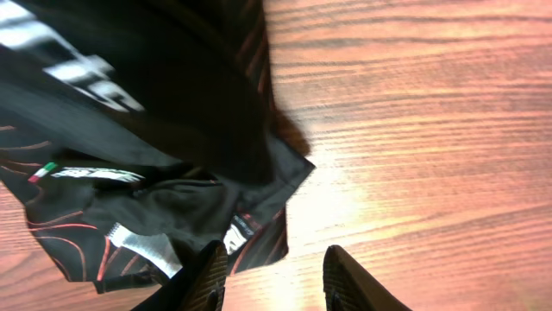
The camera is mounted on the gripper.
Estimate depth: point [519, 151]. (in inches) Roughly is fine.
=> The camera is 7 inches from point [519, 151].
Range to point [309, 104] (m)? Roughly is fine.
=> Depth: 0.16 metres.
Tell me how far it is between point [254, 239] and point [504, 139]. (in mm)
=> Roughly 171 millimetres in a straight line.
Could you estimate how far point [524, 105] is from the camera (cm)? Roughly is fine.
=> It's roughly 16 centimetres from the lens.
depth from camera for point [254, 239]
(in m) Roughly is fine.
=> Maybe 0.20 metres.
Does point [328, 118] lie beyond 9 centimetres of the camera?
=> yes
